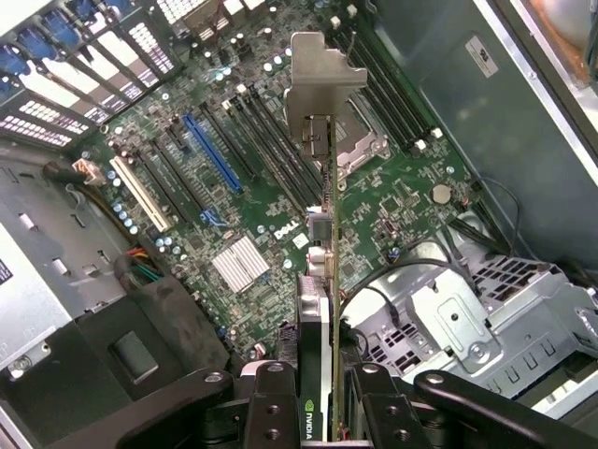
Let me know the depth of the small silver ribbed heatsink located at [245, 265]. Give it in millimeters. No need to be exact.
367 mm
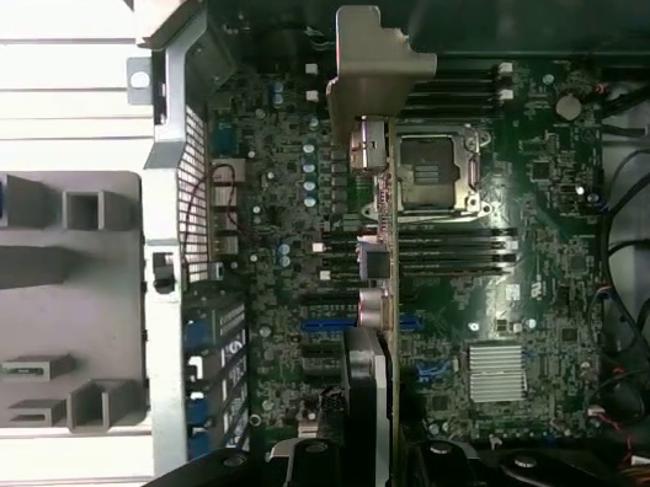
Let me know the depth of the motherboard located at [533, 249]. Give it in millimeters. No need to be exact.
378 mm
